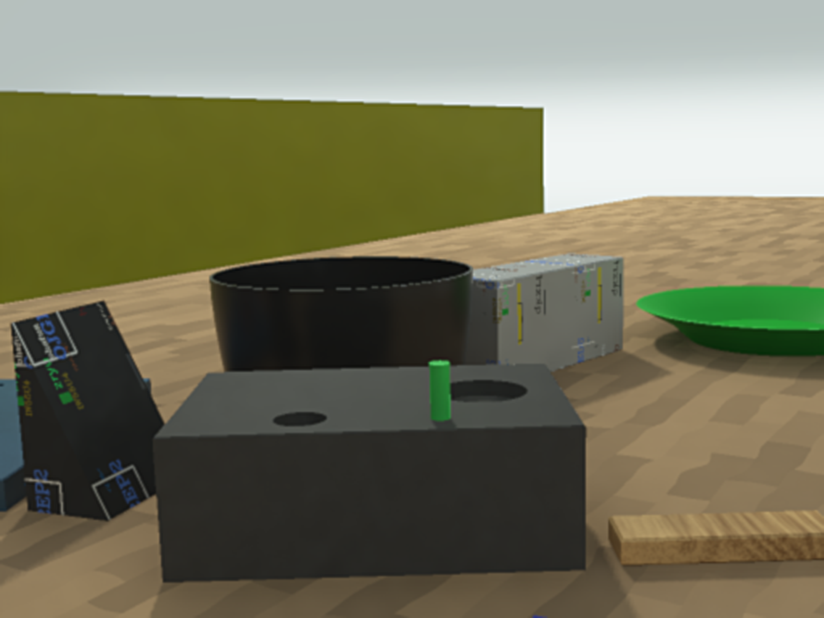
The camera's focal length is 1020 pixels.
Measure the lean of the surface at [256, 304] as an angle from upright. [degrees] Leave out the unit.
2
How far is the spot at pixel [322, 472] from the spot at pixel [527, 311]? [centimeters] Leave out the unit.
23.5
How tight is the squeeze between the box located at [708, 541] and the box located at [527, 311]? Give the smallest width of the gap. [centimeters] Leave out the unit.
18.5
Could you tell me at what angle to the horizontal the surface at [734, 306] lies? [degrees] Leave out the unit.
28
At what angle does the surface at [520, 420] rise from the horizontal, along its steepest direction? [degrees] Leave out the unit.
2
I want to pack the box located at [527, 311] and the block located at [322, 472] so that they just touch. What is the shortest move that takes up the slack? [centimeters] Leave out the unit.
12.8
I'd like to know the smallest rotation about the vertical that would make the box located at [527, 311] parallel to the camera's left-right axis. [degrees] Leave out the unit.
47
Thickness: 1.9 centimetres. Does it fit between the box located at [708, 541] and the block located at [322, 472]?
No
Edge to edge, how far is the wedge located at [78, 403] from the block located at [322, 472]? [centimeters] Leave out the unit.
1.5
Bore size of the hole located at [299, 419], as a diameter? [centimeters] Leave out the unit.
1.5
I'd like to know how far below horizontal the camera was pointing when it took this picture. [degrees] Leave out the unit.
9
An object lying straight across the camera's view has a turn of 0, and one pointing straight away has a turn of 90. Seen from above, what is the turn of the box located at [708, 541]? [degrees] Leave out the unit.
1
